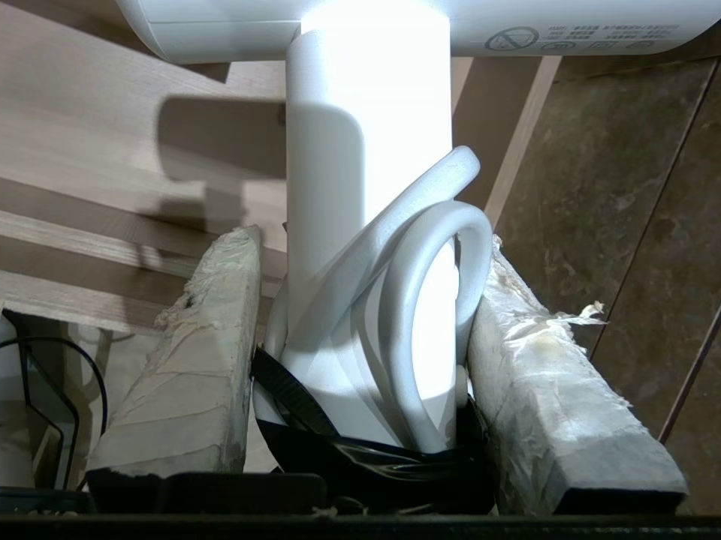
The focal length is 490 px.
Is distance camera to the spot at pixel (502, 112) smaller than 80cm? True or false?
True.
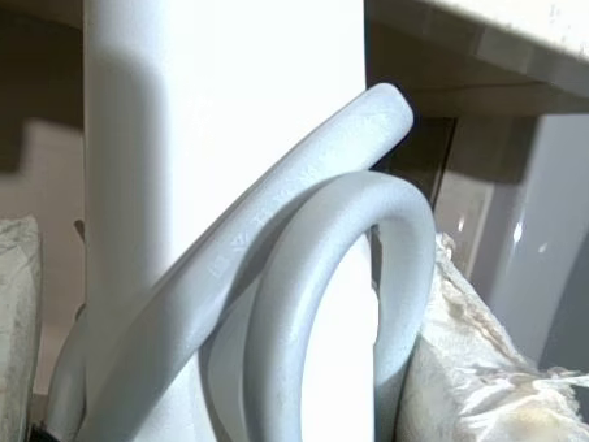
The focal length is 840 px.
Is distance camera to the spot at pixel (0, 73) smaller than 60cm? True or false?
False.
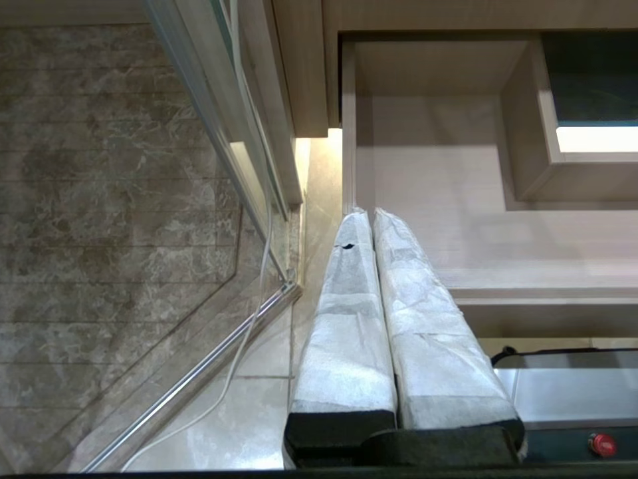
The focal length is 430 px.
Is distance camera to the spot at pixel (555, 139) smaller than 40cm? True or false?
False.
